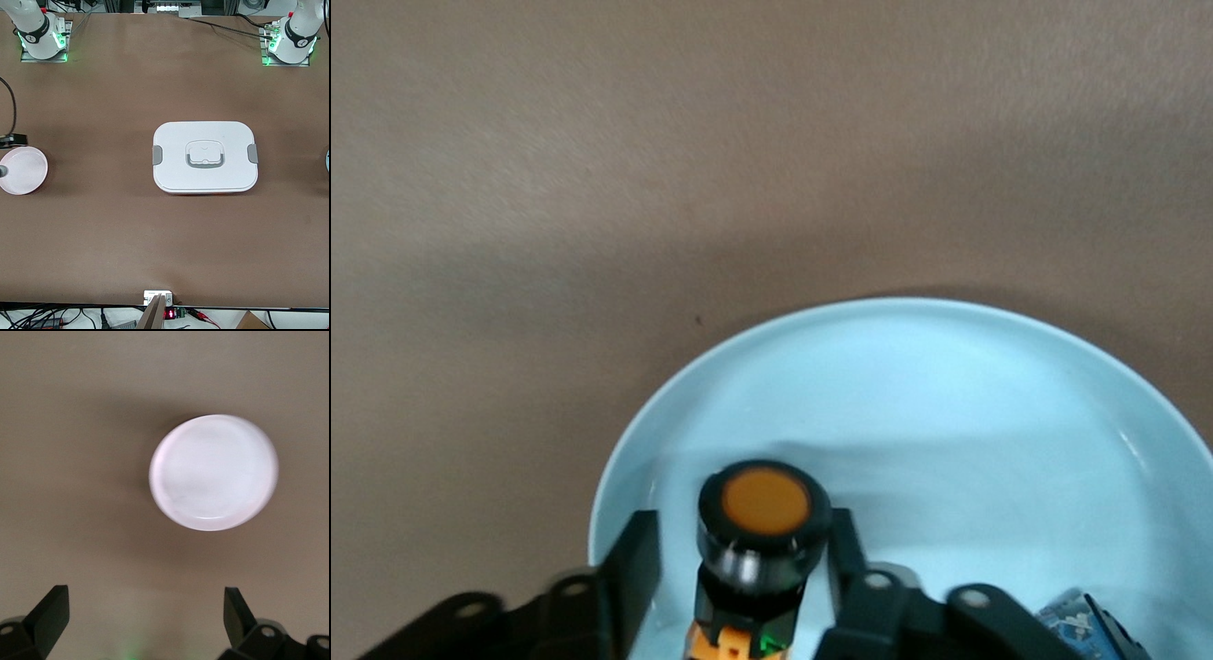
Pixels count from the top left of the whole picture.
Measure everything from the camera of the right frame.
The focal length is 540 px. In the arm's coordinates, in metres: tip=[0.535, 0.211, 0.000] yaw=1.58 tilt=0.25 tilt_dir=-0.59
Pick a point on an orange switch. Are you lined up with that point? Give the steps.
Orange switch: pixel (762, 512)
Where the gripper would land: (743, 537)
Offset right in the image ≈ 0.009 m
Offset up in the image ≈ 0.023 m
Image right, in the arm's axes = (cos(yaw), sin(yaw)) = (cos(1.58), sin(1.58)) = (-0.009, 1.000)
Image up, in the arm's axes = (-sin(yaw), cos(yaw)) = (-1.000, -0.009)
Move = offset right * image right + offset up * image up = 0.009 * (-0.009, 1.000) + 0.023 * (-1.000, -0.009) = (-0.023, 0.009) m
Goal = tip + move = (0.535, 0.211) + (-0.023, 0.009) = (0.512, 0.220) m
Distance to move = sqrt((-0.023)^2 + 0.009^2) = 0.025 m
Lined up (within 0.02 m)? 0.025 >= 0.02, so no
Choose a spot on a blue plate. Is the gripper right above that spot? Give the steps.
Blue plate: pixel (993, 412)
Where the gripper would land: (743, 537)
Offset right in the image ≈ 0.069 m
Offset up in the image ≈ 0.044 m
Image right, in the arm's axes = (cos(yaw), sin(yaw)) = (cos(1.58), sin(1.58)) = (-0.009, 1.000)
Image up, in the arm's axes = (-sin(yaw), cos(yaw)) = (-1.000, -0.009)
Move = offset right * image right + offset up * image up = 0.069 * (-0.009, 1.000) + 0.044 * (-1.000, -0.009) = (-0.045, 0.069) m
Goal = tip + move = (0.535, 0.211) + (-0.045, 0.069) = (0.490, 0.280) m
Distance to move = sqrt((-0.045)^2 + 0.069^2) = 0.082 m
Lined up (within 0.02 m)? 0.082 >= 0.02, so no
